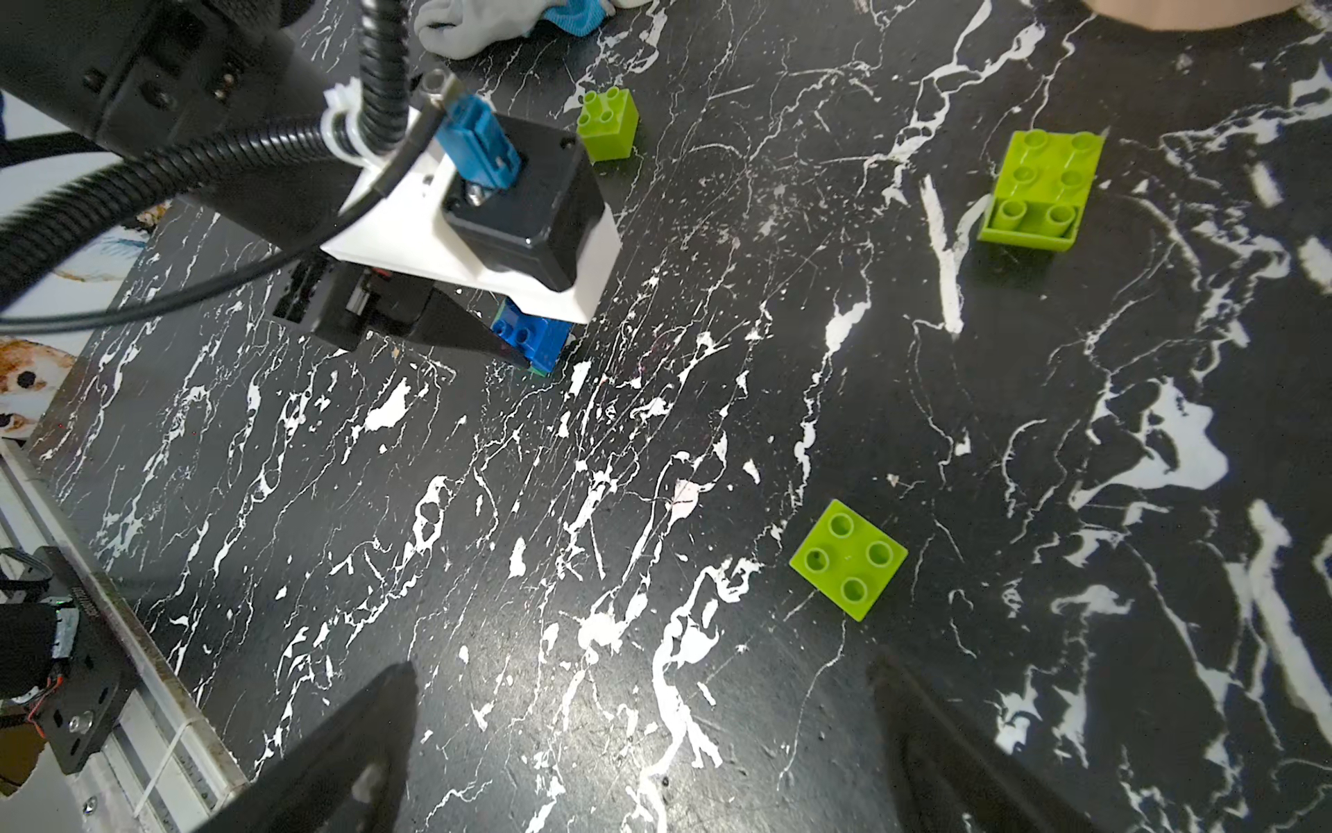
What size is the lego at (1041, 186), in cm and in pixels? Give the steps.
Physical size ~ 4.9 cm
Endpoints: (1024, 247), (1057, 133)
Size in the image = sqrt((1057 - 1024)**2 + (247 - 133)**2) = 119 px
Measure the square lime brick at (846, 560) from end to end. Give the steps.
Physical size ~ 3.1 cm
Endpoints: (823, 593), (872, 524)
Size in the image = sqrt((872 - 823)**2 + (593 - 524)**2) = 85 px
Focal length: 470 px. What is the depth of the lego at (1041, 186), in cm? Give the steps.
Distance = focal length * physical size / size in the image = 470 * 4.9 / 119 = 19.4 cm
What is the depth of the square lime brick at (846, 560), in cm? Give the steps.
Distance = focal length * physical size / size in the image = 470 * 3.1 / 85 = 17.1 cm
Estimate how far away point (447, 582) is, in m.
0.27
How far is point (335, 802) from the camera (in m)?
0.07
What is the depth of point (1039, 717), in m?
0.17
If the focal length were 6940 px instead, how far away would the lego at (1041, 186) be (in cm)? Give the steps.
Distance = focal length * physical size / size in the image = 6940 * 4.9 / 119 = 285.8 cm
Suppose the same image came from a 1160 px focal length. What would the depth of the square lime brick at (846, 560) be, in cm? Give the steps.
Distance = focal length * physical size / size in the image = 1160 * 3.1 / 85 = 42.3 cm
